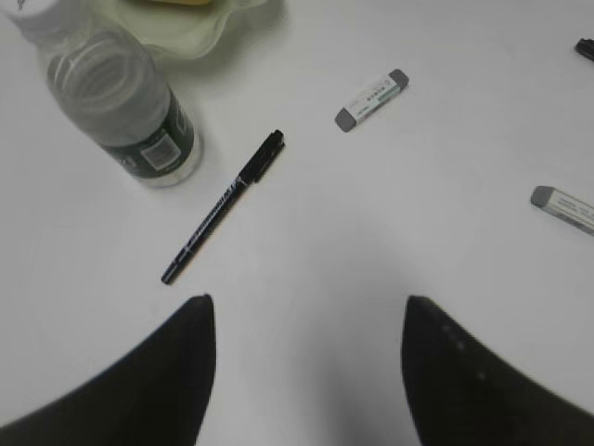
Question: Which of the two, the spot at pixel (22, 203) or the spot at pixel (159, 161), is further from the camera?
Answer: spot at pixel (22, 203)

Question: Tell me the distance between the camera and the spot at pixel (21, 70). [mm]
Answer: 398

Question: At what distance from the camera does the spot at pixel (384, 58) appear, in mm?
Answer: 381

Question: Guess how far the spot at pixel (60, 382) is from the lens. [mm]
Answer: 318

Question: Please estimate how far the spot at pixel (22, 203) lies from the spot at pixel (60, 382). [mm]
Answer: 141

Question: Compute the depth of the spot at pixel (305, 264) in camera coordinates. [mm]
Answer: 332

